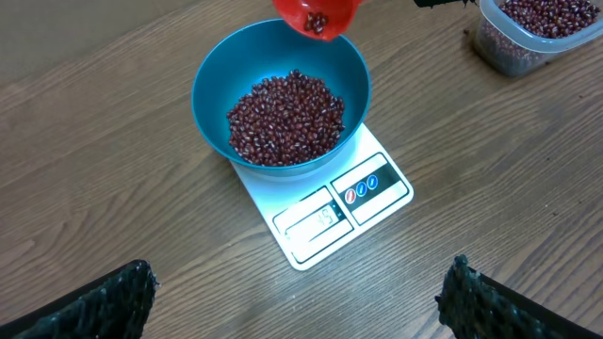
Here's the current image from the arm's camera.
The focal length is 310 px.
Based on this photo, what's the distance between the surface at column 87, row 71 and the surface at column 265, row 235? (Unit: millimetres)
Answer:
368
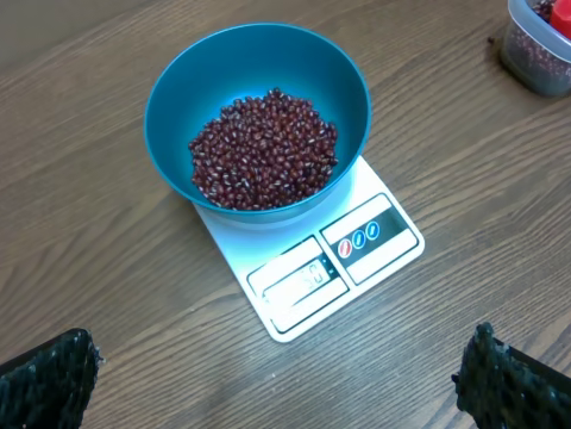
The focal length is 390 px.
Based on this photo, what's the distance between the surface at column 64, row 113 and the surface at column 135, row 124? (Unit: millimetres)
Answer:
86
